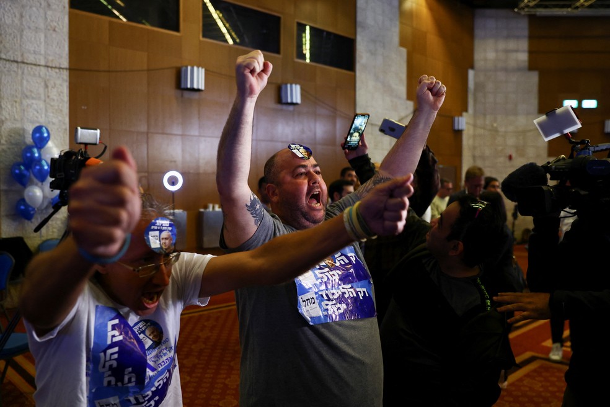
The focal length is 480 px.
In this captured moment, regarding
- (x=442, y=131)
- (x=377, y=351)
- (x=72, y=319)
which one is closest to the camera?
(x=72, y=319)

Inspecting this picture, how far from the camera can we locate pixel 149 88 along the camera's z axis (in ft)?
23.4

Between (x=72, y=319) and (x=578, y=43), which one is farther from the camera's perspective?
(x=578, y=43)

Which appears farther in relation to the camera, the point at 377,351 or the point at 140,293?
the point at 377,351

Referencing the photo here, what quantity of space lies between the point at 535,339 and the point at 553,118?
3478mm

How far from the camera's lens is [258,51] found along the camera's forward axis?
4.52 ft

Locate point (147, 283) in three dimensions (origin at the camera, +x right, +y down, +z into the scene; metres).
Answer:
(-0.37, 0.19, 1.14)

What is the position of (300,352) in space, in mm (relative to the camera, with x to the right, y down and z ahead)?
(-15, 467, 1523)

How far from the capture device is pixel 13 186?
19.2 feet

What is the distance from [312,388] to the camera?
59.8 inches

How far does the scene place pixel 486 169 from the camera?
1273 centimetres

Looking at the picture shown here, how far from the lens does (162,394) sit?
4.03 feet

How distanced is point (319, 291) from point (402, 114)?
32.0 ft

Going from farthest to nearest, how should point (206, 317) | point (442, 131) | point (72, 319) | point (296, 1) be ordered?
point (442, 131) > point (296, 1) > point (206, 317) > point (72, 319)

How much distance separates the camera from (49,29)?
6090 millimetres

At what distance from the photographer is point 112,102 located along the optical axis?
265 inches

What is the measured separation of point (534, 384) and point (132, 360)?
3.36 meters

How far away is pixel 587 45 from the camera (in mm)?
12461

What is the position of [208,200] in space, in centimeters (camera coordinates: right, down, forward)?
(-154, -5, 776)

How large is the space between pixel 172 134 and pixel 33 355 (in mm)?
6567

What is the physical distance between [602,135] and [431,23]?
17.0 ft

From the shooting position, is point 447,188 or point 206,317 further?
point 447,188

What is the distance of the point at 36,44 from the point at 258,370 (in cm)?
599
